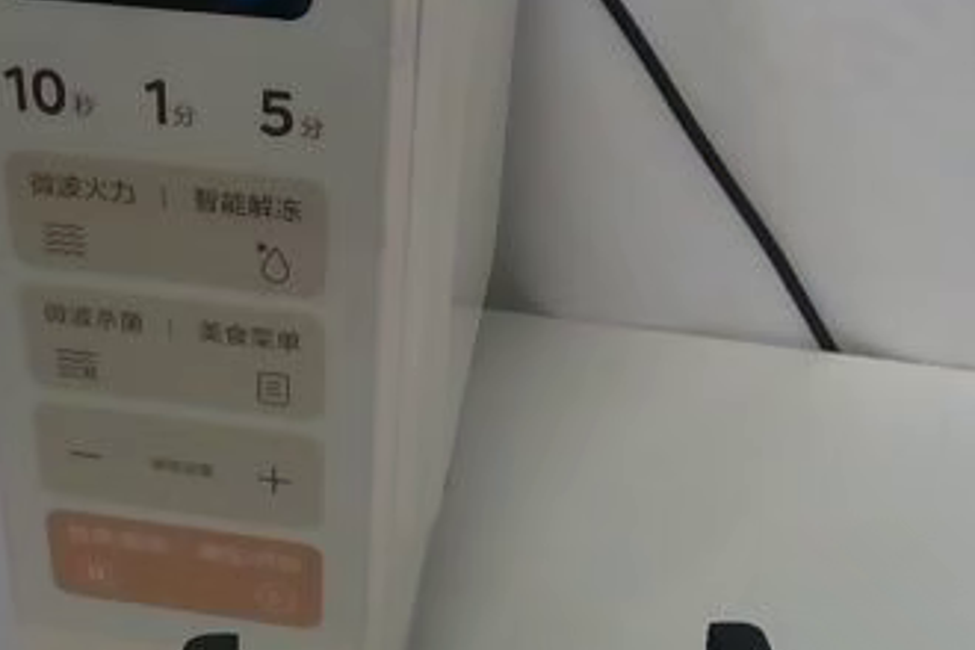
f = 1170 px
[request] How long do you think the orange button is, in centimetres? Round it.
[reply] 6 cm.
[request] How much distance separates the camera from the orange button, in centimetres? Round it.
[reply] 24 cm.
